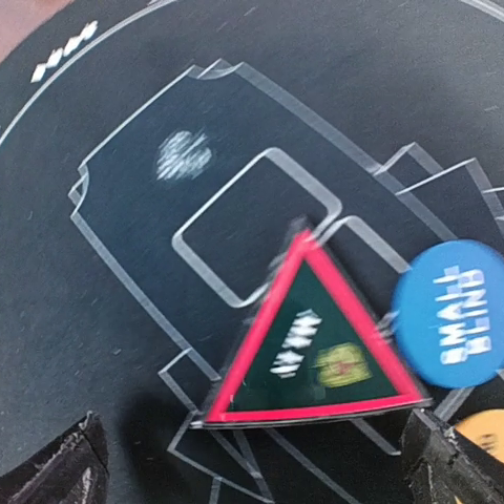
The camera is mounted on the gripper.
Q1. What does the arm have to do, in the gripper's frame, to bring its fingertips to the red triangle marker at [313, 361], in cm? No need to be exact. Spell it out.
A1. Two centimetres right, two centimetres up and one centimetre forward.

